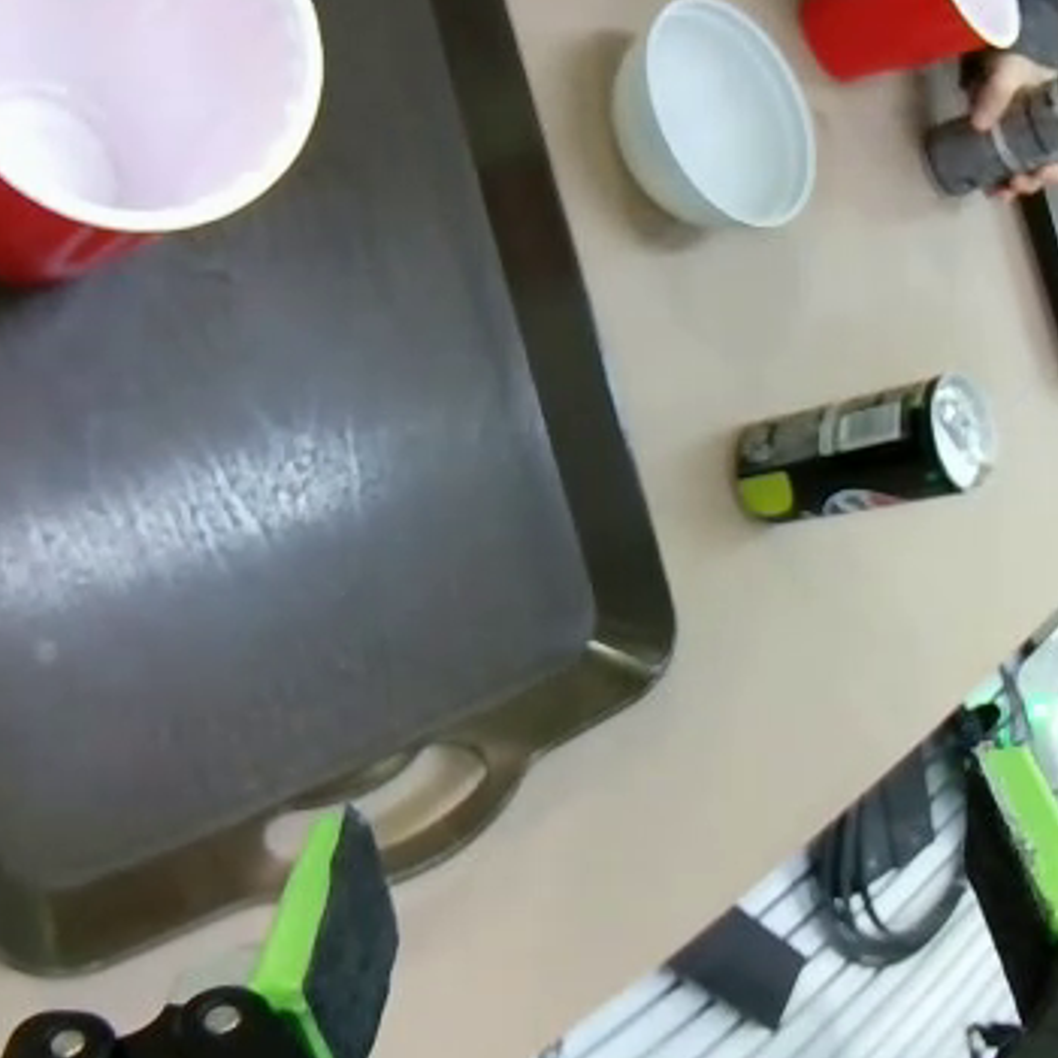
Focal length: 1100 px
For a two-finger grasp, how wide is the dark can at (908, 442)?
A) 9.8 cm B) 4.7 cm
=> B
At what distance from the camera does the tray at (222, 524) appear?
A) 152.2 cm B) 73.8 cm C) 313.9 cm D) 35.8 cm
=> D
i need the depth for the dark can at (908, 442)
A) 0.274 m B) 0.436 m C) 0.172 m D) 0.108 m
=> B
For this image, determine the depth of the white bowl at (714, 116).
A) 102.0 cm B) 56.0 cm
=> B
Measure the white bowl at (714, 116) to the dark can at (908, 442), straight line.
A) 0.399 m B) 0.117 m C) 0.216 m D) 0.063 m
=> C
